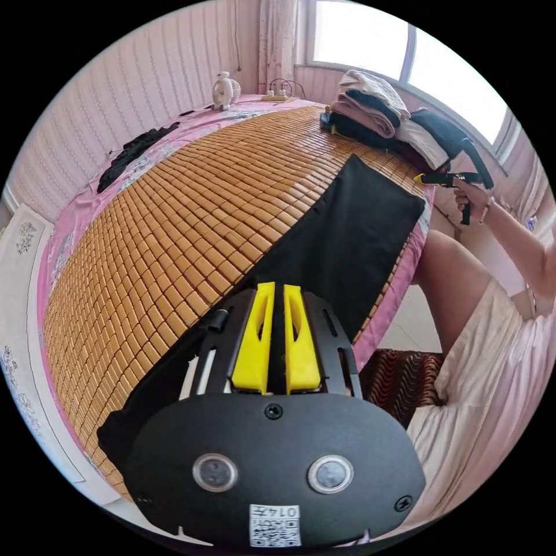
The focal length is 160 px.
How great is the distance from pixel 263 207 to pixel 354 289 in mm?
282

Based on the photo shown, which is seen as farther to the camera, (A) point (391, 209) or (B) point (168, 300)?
(A) point (391, 209)

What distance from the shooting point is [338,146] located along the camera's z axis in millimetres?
517

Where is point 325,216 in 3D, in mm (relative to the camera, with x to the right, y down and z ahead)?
(104, -156, 358)

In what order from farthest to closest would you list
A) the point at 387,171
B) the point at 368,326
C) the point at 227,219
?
1. the point at 387,171
2. the point at 227,219
3. the point at 368,326

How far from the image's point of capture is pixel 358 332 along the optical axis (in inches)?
10.78

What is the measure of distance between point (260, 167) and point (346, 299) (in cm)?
47.4

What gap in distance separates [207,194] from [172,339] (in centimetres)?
38.8

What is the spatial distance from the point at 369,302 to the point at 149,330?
0.45m

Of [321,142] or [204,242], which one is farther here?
[321,142]

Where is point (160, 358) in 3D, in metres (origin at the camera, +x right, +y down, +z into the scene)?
(-0.234, 0.146, 0.248)

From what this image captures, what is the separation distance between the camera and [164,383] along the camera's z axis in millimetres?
228

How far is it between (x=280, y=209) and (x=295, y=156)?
289 millimetres

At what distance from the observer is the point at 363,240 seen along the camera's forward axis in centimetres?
32.9

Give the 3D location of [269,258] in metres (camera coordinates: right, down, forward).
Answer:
(-0.024, -0.050, 0.321)

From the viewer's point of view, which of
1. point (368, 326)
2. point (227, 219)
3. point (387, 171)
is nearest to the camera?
point (368, 326)

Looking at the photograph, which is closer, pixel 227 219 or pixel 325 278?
pixel 325 278

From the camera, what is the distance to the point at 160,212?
0.38m

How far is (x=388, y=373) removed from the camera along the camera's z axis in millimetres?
384

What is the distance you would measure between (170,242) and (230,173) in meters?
0.29

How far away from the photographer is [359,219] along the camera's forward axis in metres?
0.35

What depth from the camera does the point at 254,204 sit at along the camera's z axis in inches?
15.15

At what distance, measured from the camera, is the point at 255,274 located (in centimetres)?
30.9
